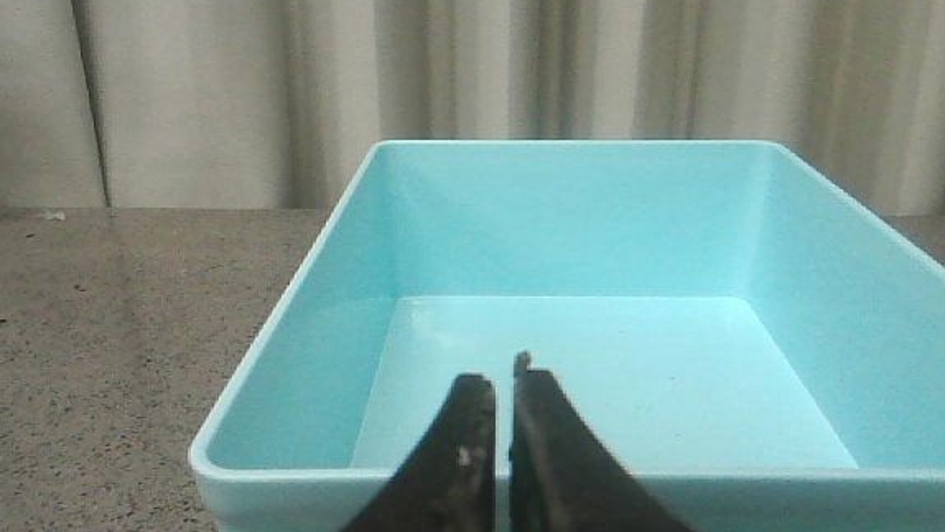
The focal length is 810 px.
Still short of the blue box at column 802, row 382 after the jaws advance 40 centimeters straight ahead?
no
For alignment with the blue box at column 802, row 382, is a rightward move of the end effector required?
yes
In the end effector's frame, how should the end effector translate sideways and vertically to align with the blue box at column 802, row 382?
right 15.5 centimeters; down 13.9 centimeters
